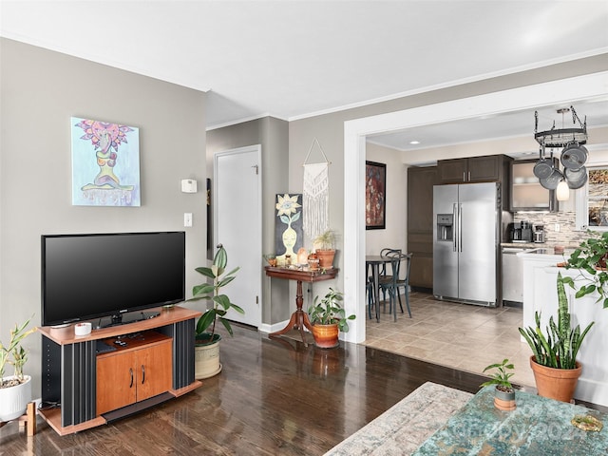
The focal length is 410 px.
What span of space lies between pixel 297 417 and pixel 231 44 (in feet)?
8.54

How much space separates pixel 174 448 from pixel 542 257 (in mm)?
3887

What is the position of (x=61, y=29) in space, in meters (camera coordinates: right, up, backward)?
(-1.57, 1.28, -2.66)

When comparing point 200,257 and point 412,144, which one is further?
point 412,144

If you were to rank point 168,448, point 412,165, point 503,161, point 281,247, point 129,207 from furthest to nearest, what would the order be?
1. point 412,165
2. point 503,161
3. point 281,247
4. point 129,207
5. point 168,448

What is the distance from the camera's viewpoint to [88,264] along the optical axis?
9.14 ft

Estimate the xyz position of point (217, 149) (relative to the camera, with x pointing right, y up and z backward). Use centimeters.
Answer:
(-113, 102, -537)

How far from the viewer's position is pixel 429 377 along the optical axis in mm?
3436

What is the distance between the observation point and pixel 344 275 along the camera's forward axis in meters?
4.49

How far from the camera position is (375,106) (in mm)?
4215

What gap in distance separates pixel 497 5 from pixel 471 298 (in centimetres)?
482

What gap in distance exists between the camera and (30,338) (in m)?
2.80

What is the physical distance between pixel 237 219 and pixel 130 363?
2.59m

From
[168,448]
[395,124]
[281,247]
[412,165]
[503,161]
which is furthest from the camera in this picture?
[412,165]

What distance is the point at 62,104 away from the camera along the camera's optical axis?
2.94 m

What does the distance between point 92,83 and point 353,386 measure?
3072 mm

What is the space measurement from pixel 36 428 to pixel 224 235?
9.95ft

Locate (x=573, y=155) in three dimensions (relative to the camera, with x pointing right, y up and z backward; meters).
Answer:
(2.57, 0.69, -3.93)

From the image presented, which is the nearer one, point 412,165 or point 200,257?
point 200,257

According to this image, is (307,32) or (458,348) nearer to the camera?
(307,32)

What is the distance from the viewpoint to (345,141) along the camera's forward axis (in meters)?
4.45

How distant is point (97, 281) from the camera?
2.82 meters

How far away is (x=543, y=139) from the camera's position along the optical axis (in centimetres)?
388
